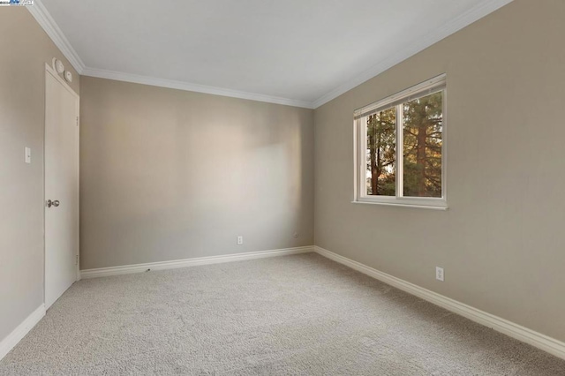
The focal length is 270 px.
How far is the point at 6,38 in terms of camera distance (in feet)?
5.84

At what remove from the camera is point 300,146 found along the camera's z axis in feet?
14.5

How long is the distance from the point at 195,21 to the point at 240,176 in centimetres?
213

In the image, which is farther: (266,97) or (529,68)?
(266,97)

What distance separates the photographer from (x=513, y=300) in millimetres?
1923

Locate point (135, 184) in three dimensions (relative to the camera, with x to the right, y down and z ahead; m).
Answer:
(-1.88, -0.05, 3.41)

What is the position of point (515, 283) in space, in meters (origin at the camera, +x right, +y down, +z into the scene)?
(1.68, 0.69, 1.92)

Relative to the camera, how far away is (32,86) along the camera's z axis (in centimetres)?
209

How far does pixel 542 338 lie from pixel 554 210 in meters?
0.86

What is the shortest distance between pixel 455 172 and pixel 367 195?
50.7 inches

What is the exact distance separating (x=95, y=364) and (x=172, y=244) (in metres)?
2.03

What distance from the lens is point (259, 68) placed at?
319 centimetres

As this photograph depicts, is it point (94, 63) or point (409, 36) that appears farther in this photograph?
point (94, 63)

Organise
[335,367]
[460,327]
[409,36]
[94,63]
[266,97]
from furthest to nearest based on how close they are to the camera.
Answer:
[266,97], [94,63], [409,36], [460,327], [335,367]

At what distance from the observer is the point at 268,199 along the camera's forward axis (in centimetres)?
420

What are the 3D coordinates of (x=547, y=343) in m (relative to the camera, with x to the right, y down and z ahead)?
(1.74, 1.02, 1.74)

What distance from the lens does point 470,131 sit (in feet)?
7.16

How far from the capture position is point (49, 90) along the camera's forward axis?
2.39 m

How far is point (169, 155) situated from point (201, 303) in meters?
2.00

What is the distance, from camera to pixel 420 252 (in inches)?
103

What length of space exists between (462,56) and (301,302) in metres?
2.59

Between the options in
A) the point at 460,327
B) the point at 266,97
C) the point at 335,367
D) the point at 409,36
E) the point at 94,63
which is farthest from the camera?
the point at 266,97

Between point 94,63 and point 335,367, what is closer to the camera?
point 335,367
